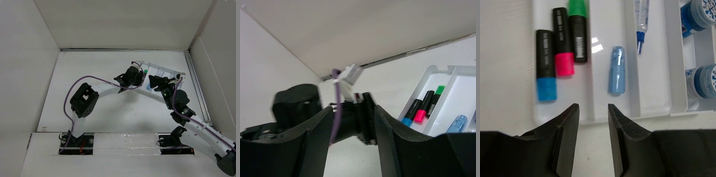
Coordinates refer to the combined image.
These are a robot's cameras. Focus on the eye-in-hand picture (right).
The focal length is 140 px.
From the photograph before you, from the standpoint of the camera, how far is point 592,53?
0.806 ft

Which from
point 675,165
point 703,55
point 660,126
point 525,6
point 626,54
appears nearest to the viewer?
point 675,165

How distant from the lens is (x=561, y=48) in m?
0.213

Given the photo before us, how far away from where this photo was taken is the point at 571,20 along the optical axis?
0.734 feet

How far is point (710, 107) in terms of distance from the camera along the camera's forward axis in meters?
0.299

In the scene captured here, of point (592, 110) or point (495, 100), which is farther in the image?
point (592, 110)

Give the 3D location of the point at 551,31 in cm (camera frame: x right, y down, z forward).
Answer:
(-7.2, -8.8, 21.6)

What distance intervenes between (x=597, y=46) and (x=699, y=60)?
0.807 ft

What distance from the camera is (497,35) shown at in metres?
0.200

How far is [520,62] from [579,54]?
0.086m

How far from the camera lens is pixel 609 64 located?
0.255m

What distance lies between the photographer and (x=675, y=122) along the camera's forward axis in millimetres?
305

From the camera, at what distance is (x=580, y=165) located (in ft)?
0.752

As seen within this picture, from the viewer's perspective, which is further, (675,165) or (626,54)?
(626,54)

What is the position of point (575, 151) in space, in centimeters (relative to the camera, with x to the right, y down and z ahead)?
(-3.8, 9.6, 22.8)

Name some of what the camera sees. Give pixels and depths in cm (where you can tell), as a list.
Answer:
- clear pen (641, 22)
- tray (590, 120): 23.7 cm
- light blue cylinder (618, 70): 24.8 cm

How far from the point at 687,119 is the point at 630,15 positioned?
9.88 inches

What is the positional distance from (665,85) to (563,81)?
0.205 m
